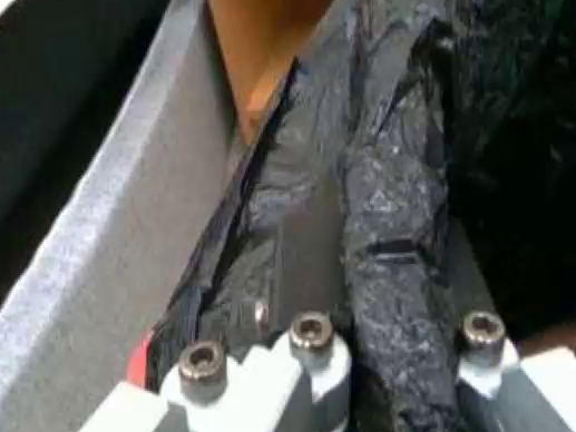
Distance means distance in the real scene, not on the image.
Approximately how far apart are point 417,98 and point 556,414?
5.5 centimetres

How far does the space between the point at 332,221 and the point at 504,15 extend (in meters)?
0.067

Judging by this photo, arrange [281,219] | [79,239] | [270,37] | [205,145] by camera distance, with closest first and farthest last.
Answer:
[281,219], [79,239], [205,145], [270,37]

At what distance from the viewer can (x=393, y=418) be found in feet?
0.292

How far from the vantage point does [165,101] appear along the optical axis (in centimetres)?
60.4

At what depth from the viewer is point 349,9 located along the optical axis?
132 millimetres

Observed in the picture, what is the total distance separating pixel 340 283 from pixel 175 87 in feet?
1.815

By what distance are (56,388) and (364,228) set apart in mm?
408

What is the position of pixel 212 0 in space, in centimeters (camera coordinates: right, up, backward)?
(-9.3, 20.2, -68.1)

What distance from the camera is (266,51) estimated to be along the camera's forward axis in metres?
0.819

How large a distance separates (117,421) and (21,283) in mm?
423

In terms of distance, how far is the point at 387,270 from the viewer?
98mm

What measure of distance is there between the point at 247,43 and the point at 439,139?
67.3cm

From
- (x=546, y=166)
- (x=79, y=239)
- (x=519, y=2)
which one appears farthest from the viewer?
(x=79, y=239)

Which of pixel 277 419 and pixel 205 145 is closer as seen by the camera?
pixel 277 419

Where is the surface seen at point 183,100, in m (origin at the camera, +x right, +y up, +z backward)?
(-0.121, 0.102, -0.643)

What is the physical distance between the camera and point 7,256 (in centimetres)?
49.2

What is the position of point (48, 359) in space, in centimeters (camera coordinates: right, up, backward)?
(-18.6, -8.4, -43.4)

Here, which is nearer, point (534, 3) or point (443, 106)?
point (443, 106)

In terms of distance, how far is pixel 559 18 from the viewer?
156 mm

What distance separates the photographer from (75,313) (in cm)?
45.7

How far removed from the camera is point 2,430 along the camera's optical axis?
1.315 ft

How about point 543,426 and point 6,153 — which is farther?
point 6,153
